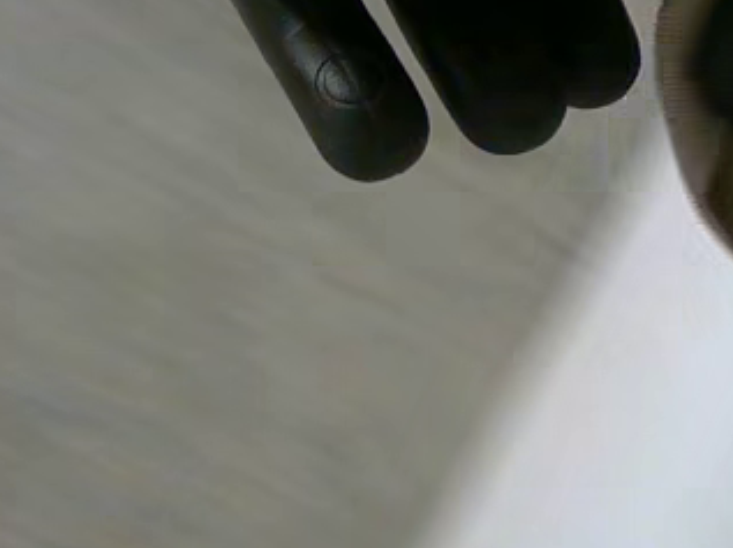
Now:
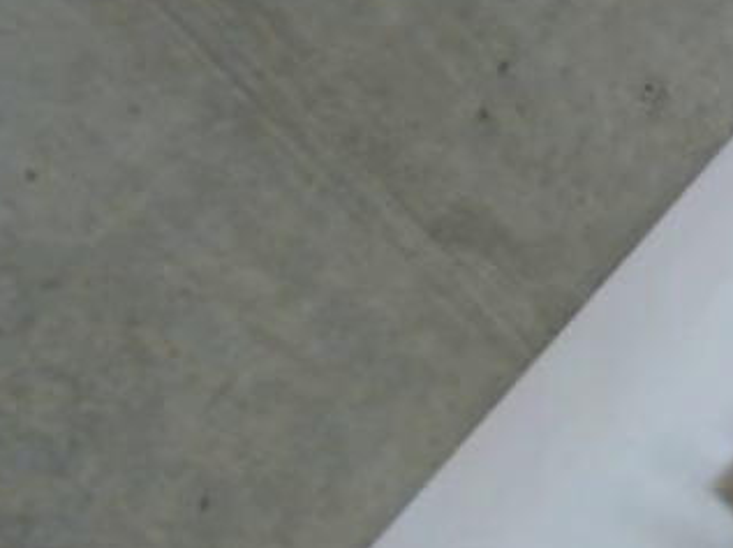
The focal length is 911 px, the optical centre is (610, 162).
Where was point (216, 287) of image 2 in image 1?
[274, 243]
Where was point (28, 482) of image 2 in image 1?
[145, 458]
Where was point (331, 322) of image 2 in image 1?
[390, 254]
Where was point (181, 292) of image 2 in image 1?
[242, 253]
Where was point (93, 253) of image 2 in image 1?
[149, 233]
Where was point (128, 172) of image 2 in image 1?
[162, 148]
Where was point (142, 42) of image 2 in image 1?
[143, 17]
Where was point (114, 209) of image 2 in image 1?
[158, 186]
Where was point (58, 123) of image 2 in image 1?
[82, 113]
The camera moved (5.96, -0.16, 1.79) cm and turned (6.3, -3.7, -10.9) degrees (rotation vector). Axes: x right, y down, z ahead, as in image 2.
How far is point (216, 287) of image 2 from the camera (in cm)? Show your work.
In image 1: (274, 243)
Lens distortion: small
Without the rotation = (274, 243) rotated by (-6.3, 3.7, 10.9) degrees = (317, 283)
Parallax in x = 317 − 216 = 101 px
Pixels from centre = 317 − 610 = -293 px
Depth = (focal length × move right − pixels from centre × move ahead) ÷ parallax = (911 × 5.96 − (-293) × 1.79) ÷ 101 = (5429.56 − (-524.47)) ÷ 101 = 5954.03 ÷ 101 = 59.0 cm
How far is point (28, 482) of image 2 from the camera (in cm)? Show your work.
In image 1: (145, 458)
Lens distortion: small
Without the rotation = (145, 458) rotated by (-6.3, 3.7, 10.9) degrees = (145, 471)
Parallax in x = 145 − 28 = 117 px
Pixels from centre = 145 − 610 = -465 px
Depth = (focal length × move right − pixels from centre × move ahead) ÷ parallax = (911 × 5.96 − (-465) × 1.79) ÷ 117 = (5429.56 − (-832.35)) ÷ 117 = 6261.91 ÷ 117 = 53.5 cm
